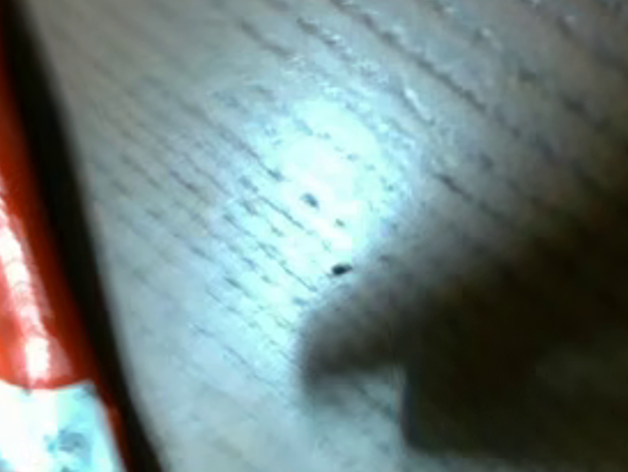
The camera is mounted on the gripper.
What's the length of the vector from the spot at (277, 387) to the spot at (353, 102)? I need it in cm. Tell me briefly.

Looks like 4cm.

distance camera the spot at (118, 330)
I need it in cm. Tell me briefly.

Close to 12cm.

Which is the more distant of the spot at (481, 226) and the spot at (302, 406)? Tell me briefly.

The spot at (302, 406), I'd say.

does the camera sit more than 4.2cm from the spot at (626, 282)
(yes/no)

Yes

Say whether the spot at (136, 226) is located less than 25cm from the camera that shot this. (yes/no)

Yes

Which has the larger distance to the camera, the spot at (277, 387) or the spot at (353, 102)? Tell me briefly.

I think the spot at (277, 387).

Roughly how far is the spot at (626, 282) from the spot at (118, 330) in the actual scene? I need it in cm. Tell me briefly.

The distance is about 7cm.

